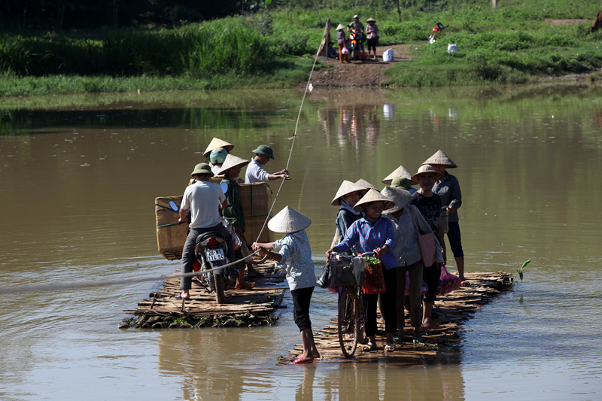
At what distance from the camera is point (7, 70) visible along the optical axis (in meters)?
69.9

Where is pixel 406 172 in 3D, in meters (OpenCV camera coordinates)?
(0.99, -0.26, 15.77)

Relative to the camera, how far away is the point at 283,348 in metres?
14.3

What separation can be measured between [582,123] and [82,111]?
58.9 feet

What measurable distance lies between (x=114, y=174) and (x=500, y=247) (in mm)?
13472

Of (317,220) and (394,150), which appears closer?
(317,220)

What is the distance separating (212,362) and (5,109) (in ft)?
140

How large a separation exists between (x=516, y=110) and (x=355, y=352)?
121 feet

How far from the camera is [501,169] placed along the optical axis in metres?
31.1

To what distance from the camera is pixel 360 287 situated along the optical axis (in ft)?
43.1

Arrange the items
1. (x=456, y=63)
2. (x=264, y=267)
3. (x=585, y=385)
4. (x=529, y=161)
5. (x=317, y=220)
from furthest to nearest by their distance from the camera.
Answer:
1. (x=456, y=63)
2. (x=529, y=161)
3. (x=317, y=220)
4. (x=264, y=267)
5. (x=585, y=385)

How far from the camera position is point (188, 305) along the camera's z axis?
16.0 m

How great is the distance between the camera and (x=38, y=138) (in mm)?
42031

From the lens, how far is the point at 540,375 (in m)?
12.4

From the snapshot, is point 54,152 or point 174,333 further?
point 54,152

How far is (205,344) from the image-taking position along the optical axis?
14586mm

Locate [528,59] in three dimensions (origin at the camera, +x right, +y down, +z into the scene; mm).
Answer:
(9391, -5805, 69250)

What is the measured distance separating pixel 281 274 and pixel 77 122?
30738 millimetres

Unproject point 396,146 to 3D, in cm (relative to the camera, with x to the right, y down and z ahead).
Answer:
(212, -120, 3716)

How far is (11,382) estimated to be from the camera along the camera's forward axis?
13.0 meters

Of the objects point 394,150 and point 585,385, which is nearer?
point 585,385

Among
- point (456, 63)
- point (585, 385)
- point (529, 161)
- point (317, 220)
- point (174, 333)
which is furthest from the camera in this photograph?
point (456, 63)

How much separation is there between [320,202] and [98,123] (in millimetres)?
22933
